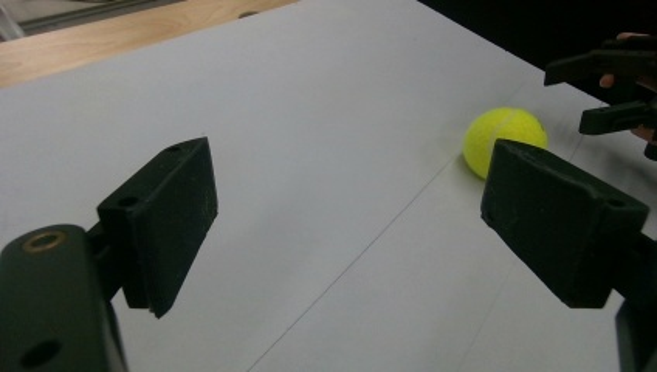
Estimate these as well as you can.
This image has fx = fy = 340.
How far off is the spot at (135, 103) from whoever took this picture? roughly 28.9 centimeters
am i right that the spot at (352, 39) is further from camera than the spot at (171, 157)
Answer yes or no. yes
What is the distance between the camera and the spot at (495, 134)? roughly 27.7 centimeters
Looking at this photo, what's the depth of the spot at (200, 115)? roughly 29.4 centimeters
how much farther is the spot at (53, 56) compared to the spot at (13, 155) roughly 10.1 centimeters
Measure how far the spot at (495, 134) and the spot at (135, 103) are from each other. roughly 30.6 centimeters
